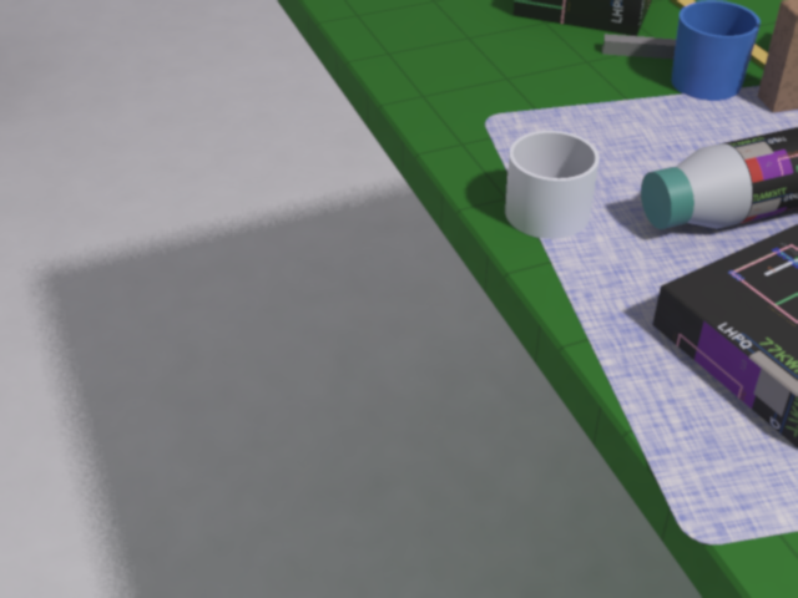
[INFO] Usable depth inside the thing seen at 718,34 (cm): 3.7
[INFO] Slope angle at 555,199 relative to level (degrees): 90
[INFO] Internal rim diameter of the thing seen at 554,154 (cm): 4.2
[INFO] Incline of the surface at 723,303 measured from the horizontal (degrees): 0
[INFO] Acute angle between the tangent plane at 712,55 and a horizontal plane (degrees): 87
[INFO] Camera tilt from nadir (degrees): 49
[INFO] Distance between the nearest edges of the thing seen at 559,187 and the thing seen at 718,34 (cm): 13.1
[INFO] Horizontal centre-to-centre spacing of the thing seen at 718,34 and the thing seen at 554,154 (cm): 17.8
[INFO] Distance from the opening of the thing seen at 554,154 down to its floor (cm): 3.5
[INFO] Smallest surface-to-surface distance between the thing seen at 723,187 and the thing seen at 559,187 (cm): 2.4
